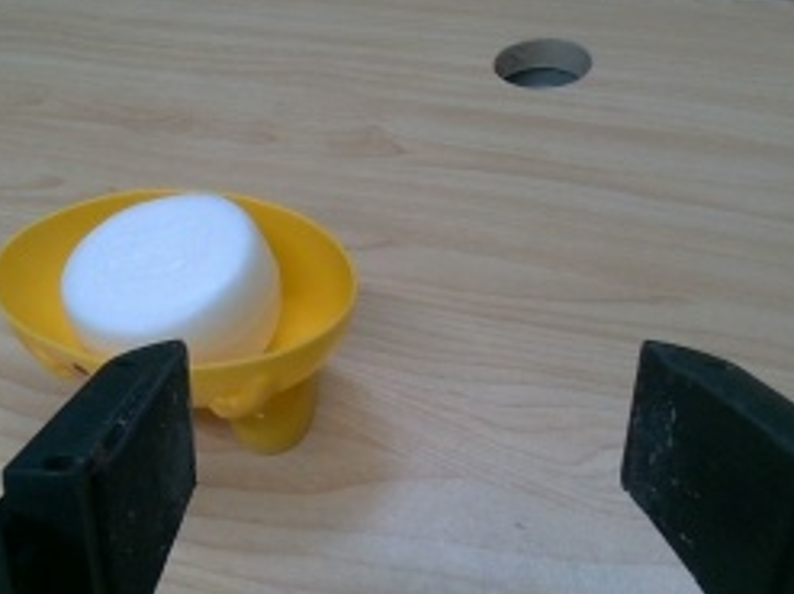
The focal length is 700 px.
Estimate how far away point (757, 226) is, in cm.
27.4
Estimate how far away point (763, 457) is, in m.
0.075
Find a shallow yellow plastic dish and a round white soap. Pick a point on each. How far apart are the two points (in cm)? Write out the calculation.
Shallow yellow plastic dish: pixel (255, 390), depth ≈ 20.1 cm
Round white soap: pixel (171, 274), depth ≈ 20.6 cm
Gap across the image ≈ 4.2 cm
Depth gap = 20.6 - 20.1 = 0.5 cm
Total distance = √(gap across the image² + depth gap²) = √(4.2² + 0.5²) = 4.2 cm
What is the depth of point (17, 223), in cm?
34.1
